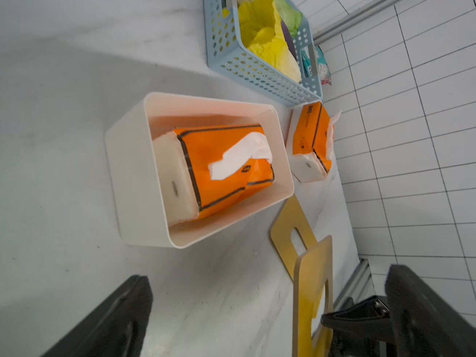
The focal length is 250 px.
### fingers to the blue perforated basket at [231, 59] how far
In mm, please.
Around 350 mm to the blue perforated basket at [231, 59].

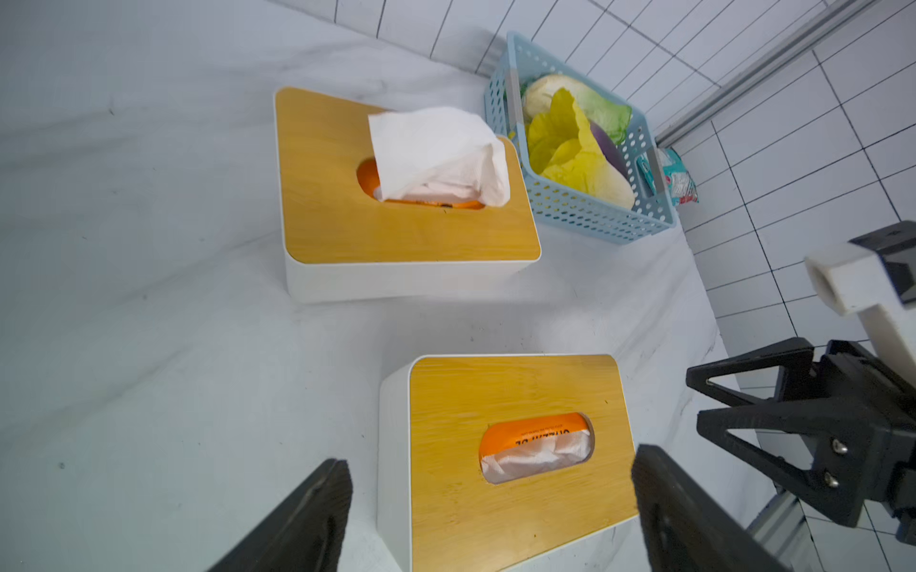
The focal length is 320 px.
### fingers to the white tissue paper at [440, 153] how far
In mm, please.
Around 179 mm to the white tissue paper at [440, 153].

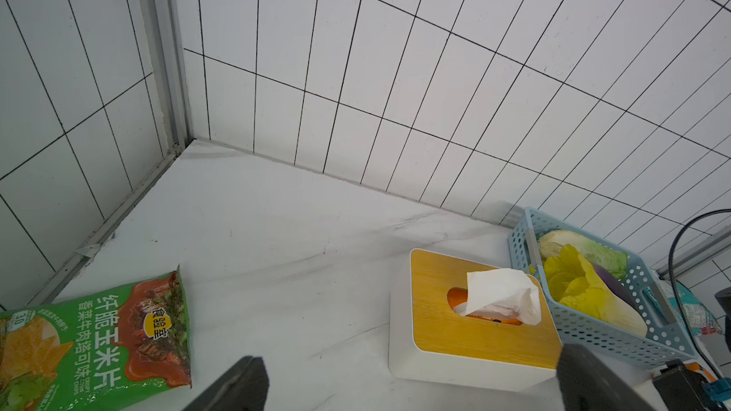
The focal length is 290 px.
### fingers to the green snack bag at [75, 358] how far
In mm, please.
Around 331 mm to the green snack bag at [75, 358].

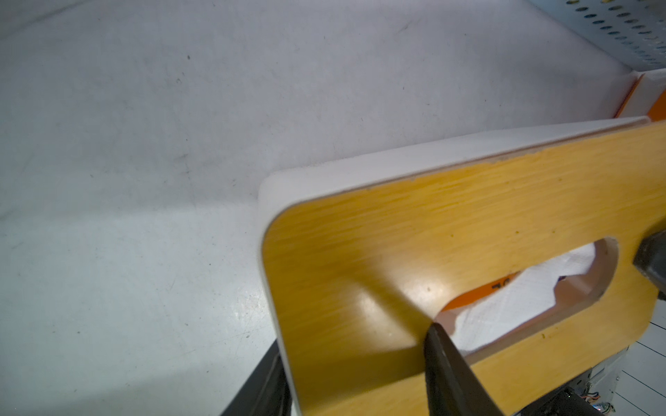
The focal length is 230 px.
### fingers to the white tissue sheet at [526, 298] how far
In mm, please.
Around 82 mm to the white tissue sheet at [526, 298].

